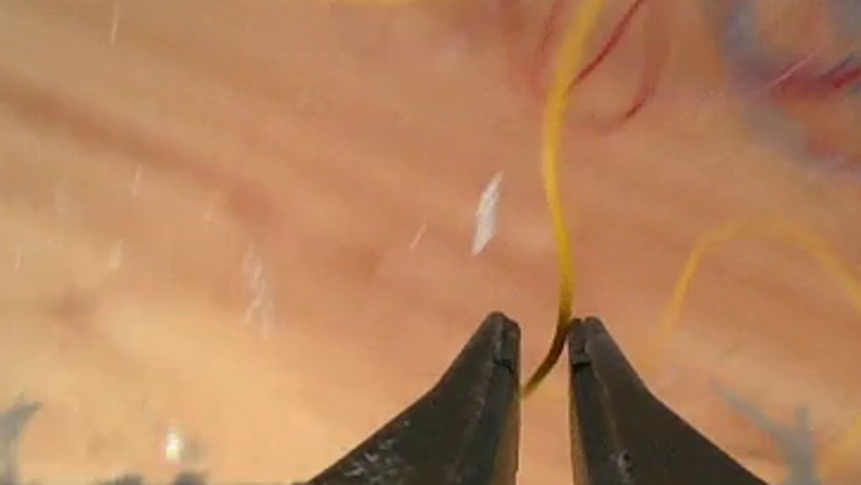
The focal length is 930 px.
Operator: Is the white scratch at (486,222) still farther away than 9cm along the line the tool tip is pointing?
A) No
B) Yes
Robot: B
Operator: I need to line up with the white scratch at (486,222). How far sideways in cm?
Robot: 1.8cm left
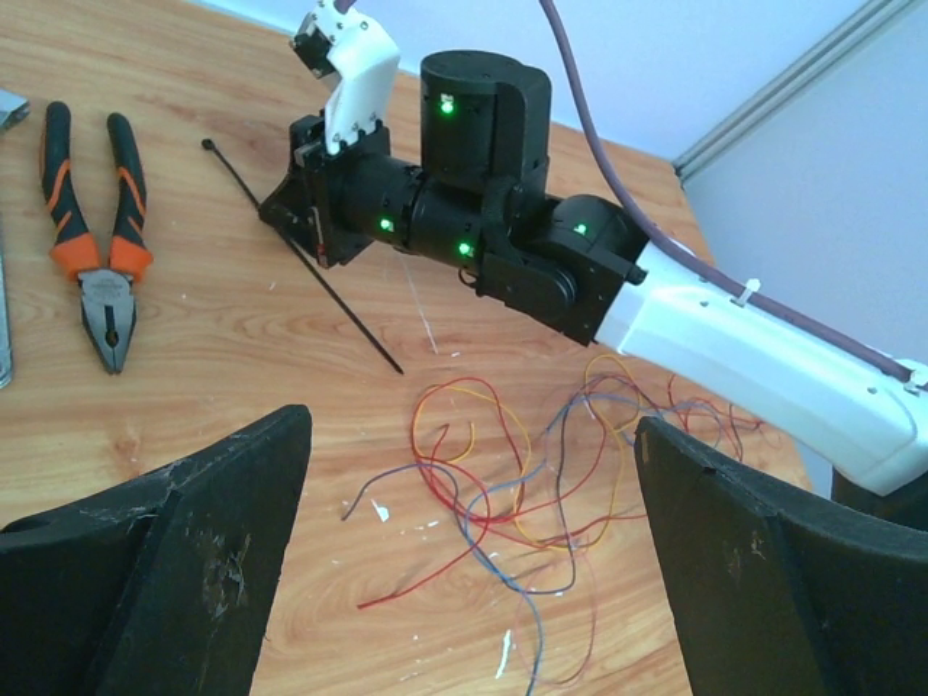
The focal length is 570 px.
Operator: Is the white scratch at (508,637) still farther away than 6.2cm along the line the tool tip is pointing?
A) No
B) Yes
Robot: A
Operator: I need to line up with the white scratch at (508,637). How far sideways?
A) 2.6cm right
B) 2.6cm left
Robot: A
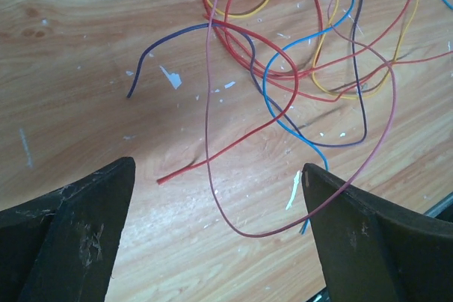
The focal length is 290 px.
Operator: I need to line up with the white scratch at (22,131). How far sideways?
A) 10.7cm right
B) 10.7cm left
Robot: B
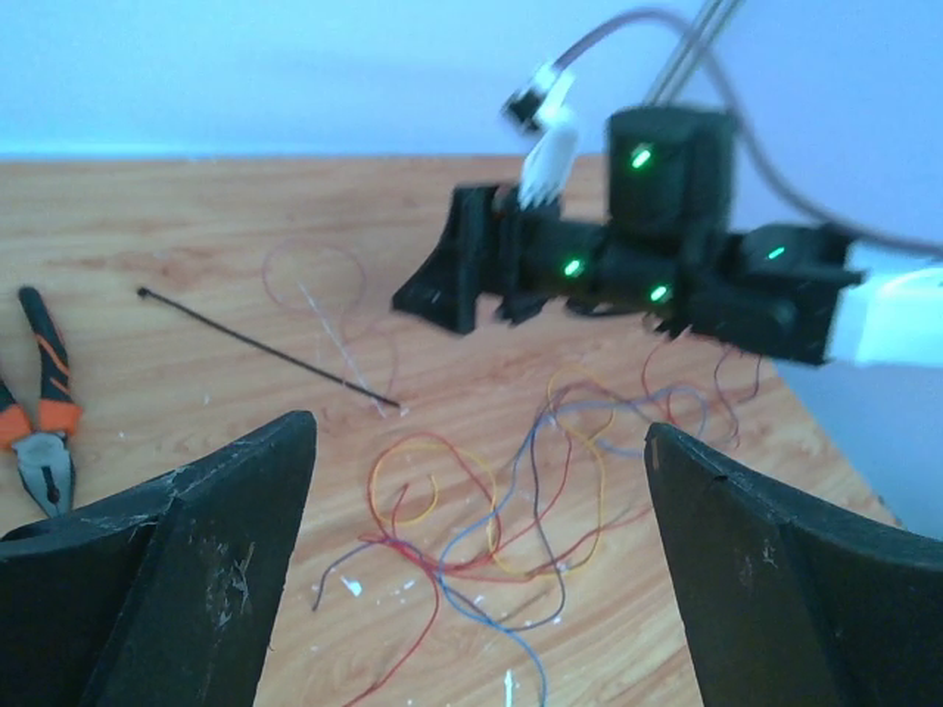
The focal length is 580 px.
Operator: I need to line up with the pliers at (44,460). How far sideways?
A) 29.6cm left
B) 29.6cm right
Robot: A
